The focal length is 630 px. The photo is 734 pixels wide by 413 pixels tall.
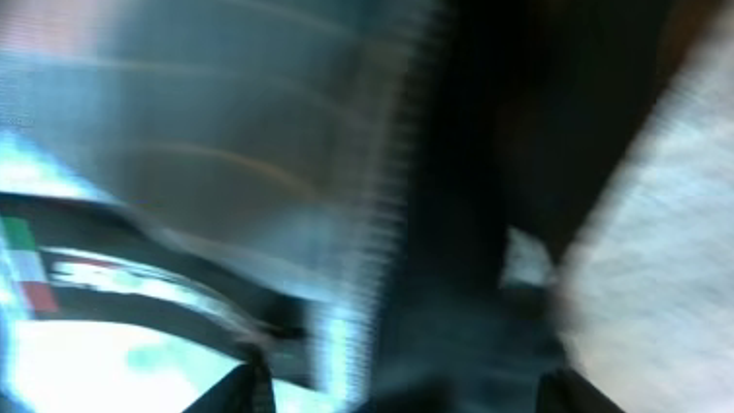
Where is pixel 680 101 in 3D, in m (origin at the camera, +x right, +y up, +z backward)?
(0.051, 0.017, -0.099)

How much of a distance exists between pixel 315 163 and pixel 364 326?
4.1cm

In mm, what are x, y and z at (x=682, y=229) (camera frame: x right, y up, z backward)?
(59, -4, -115)

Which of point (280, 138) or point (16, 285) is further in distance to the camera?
point (16, 285)

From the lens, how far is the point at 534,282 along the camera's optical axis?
12.8 cm

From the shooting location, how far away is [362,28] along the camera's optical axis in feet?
0.332

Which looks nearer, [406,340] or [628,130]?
[628,130]

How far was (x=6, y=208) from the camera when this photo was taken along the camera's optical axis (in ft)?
0.446

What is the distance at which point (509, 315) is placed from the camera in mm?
134

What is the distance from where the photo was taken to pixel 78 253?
140 millimetres

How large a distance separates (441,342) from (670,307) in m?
0.048

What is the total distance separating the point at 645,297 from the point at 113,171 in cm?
10.9

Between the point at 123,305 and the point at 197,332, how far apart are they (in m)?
0.017

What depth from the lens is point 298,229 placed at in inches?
5.02

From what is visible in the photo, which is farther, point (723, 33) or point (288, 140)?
point (288, 140)

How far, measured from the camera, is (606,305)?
13.0cm

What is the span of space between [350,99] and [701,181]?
0.064 meters

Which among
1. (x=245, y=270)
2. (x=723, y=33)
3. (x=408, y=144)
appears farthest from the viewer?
(x=245, y=270)

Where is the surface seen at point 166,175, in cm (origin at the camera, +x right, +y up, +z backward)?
(-3.9, 0.6, -12.5)

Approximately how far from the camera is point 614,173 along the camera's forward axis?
0.110 m

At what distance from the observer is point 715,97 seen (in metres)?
0.098

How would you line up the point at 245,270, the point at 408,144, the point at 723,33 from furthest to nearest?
the point at 245,270 → the point at 408,144 → the point at 723,33

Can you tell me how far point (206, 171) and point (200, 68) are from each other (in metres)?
0.021
